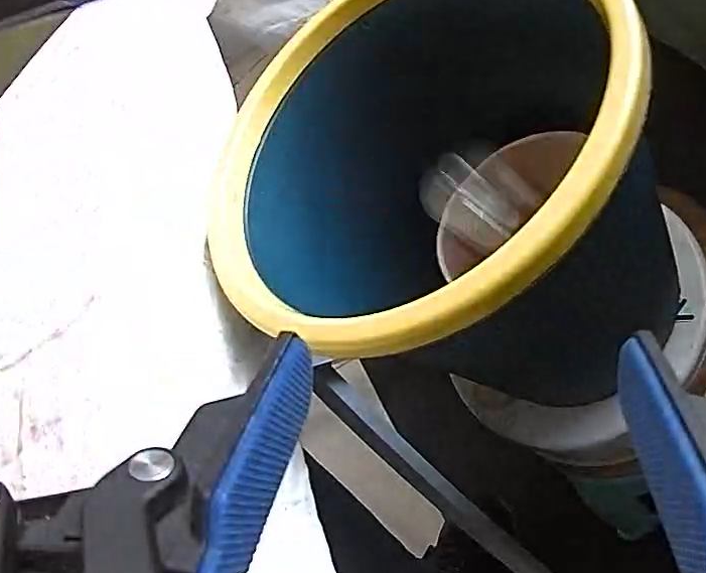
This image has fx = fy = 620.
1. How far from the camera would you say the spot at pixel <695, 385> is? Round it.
About 0.39 m
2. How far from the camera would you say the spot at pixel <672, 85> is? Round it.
About 0.86 m
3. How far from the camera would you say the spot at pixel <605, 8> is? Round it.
About 0.21 m
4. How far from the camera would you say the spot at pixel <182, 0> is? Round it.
About 0.42 m
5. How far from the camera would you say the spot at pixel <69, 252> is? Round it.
About 0.31 m
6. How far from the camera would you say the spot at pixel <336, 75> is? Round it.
About 0.36 m
